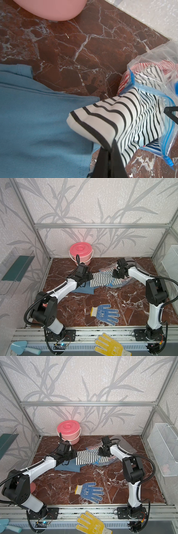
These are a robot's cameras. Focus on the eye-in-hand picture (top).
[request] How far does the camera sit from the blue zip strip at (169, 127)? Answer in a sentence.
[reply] The blue zip strip at (169, 127) is at a depth of 20.9 cm.
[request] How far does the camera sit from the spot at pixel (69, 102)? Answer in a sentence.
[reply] The spot at pixel (69, 102) is at a depth of 20.6 cm.
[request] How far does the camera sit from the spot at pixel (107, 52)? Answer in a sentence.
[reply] The spot at pixel (107, 52) is at a depth of 27.7 cm.
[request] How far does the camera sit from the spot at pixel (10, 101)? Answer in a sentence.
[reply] The spot at pixel (10, 101) is at a depth of 17.9 cm.
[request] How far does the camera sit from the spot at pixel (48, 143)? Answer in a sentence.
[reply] The spot at pixel (48, 143) is at a depth of 18.8 cm.
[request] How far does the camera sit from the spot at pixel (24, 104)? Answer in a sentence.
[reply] The spot at pixel (24, 104) is at a depth of 18.4 cm.
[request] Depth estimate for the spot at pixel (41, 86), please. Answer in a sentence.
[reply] Seen from the camera, the spot at pixel (41, 86) lies at a depth of 19.4 cm.
